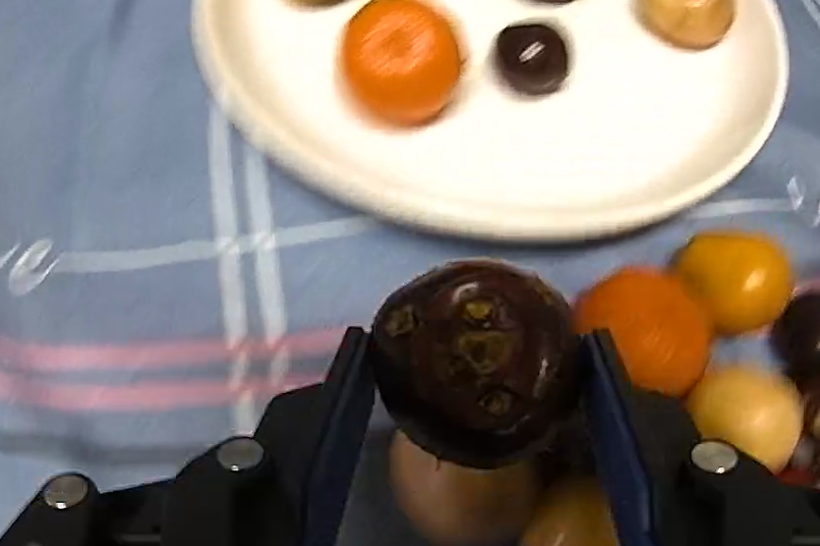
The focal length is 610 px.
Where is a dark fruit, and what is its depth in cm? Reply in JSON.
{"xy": [532, 53], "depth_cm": 22.6}
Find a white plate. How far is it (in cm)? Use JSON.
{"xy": [647, 129], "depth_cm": 24.1}
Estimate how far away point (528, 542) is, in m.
0.142
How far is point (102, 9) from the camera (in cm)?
24.3
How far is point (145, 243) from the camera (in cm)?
19.4
